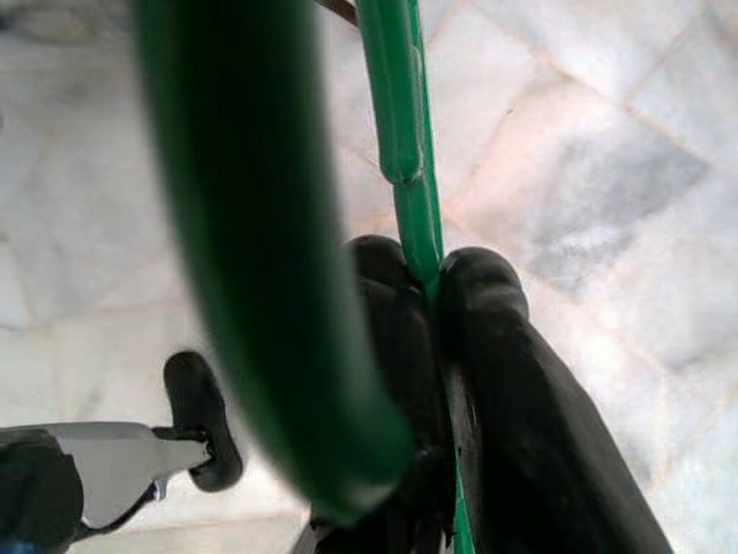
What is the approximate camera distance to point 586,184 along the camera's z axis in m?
0.62

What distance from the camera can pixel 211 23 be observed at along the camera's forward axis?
0.244 feet

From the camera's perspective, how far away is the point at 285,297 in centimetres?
7.9

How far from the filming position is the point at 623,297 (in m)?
0.60

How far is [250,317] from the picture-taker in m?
0.08

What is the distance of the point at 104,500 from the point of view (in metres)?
0.37

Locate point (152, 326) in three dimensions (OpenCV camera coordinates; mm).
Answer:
(-301, 73, 651)

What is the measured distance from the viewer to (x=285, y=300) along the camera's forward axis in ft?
0.26

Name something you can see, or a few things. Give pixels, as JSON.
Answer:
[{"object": "green hanger", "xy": [409, 173]}]

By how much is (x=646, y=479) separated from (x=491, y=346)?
66.8 centimetres

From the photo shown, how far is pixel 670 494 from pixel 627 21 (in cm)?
61.9

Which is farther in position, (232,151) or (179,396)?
(179,396)

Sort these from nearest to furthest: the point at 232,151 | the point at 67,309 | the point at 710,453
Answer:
the point at 232,151 < the point at 710,453 < the point at 67,309

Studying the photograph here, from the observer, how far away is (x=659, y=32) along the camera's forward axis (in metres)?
0.63

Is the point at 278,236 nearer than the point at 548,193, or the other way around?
the point at 278,236

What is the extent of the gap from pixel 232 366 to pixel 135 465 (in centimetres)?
42.4

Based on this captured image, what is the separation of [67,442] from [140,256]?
1.177 ft

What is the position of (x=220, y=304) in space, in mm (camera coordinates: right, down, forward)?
(-26, 5, 82)
